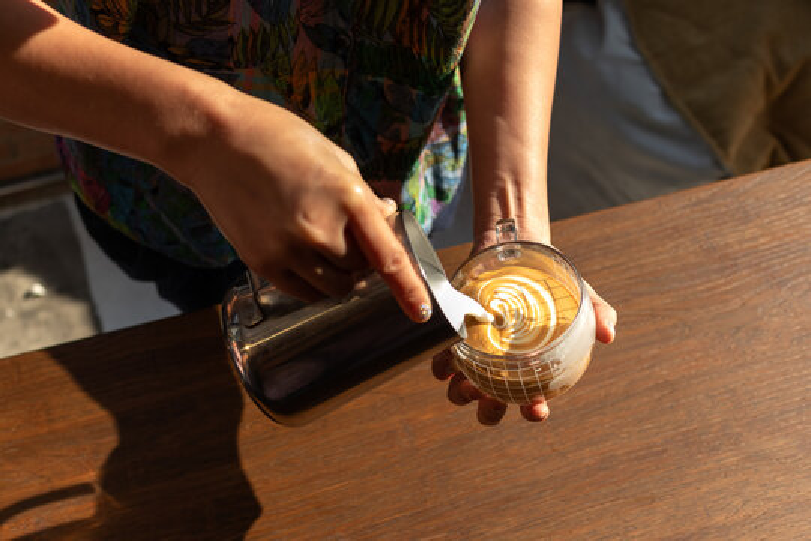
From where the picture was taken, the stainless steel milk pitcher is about seventy centimetres away.
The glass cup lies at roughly seventy-eight centimetres from the camera.
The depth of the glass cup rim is seventy-four centimetres.
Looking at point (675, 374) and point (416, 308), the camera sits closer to point (416, 308).
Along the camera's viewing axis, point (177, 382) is ninety-one centimetres out.
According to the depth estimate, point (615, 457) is eighty-five centimetres from the camera.
